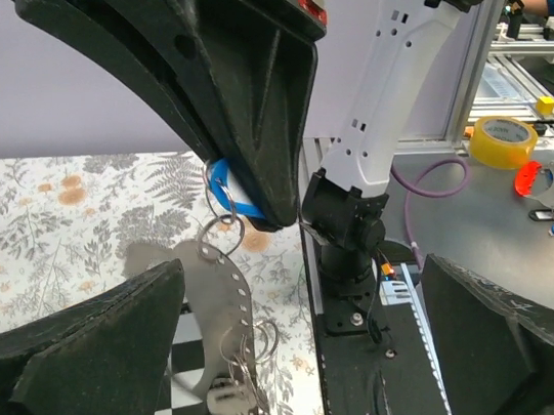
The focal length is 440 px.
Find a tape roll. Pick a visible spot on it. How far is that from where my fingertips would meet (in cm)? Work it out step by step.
Where the fingertips would meet: at (301, 267), depth ~ 14.9 cm
Tape roll: at (503, 140), depth ~ 76.6 cm
Forward = object depth - fingertip depth = 76.6 - 14.9 = 61.7 cm
Right of the fingertips ~ 34.3 cm
Down from the fingertips ~ -14.2 cm
Total distance = sqrt(forward**2 + right**2 + down**2) = sqrt(61.7**2 + 34.3**2 + (-14.2)**2) = 72.0 cm
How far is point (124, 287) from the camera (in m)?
0.11
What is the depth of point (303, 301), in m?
0.54
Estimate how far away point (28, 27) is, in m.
0.63
